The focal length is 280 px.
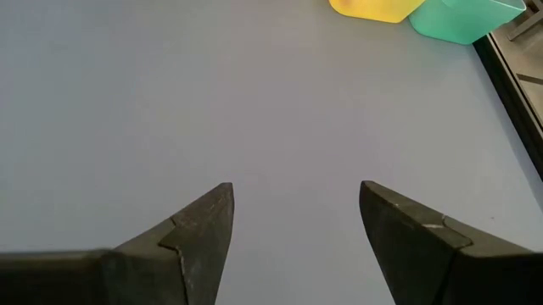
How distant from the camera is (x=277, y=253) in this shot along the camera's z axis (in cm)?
17.8

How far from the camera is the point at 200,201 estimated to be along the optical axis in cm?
8.7

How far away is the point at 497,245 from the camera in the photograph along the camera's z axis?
59 millimetres

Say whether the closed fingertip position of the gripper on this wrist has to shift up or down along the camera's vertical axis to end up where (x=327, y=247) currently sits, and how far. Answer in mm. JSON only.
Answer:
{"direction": "down", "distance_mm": 49}

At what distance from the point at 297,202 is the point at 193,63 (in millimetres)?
137

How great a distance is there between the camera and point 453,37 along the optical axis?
14.76 inches

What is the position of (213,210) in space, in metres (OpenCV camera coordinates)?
(-0.017, 0.017, 0.081)

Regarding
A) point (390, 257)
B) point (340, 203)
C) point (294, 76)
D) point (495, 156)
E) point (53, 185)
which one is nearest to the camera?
point (390, 257)

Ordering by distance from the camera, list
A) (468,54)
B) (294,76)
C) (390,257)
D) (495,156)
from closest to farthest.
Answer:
(390,257), (294,76), (495,156), (468,54)

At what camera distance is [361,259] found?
19.6cm

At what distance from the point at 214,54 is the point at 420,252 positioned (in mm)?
213

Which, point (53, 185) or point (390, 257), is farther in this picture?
point (53, 185)

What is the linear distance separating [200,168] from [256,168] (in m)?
0.040

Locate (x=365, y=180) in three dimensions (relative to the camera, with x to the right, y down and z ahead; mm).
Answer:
(79, 24, 229)

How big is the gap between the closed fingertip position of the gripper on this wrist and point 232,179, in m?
0.089

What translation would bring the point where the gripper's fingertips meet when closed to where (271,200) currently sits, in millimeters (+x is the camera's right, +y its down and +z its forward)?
(-9, 16, 84)

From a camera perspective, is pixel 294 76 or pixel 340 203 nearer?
pixel 340 203

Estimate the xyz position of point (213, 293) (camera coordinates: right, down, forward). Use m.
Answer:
(-0.017, 0.043, 0.082)

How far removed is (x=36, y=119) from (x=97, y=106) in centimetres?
3.4

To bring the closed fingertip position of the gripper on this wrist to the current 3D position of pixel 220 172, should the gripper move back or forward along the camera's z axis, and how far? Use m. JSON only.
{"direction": "forward", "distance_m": 0.080}

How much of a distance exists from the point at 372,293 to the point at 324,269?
0.128 feet

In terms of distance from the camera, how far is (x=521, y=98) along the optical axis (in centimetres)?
34.5

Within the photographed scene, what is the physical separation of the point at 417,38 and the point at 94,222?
0.405 metres

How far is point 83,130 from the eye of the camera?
172 millimetres

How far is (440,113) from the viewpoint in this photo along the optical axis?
0.305 m

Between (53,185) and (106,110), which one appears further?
(106,110)

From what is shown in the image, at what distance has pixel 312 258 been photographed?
0.184 meters
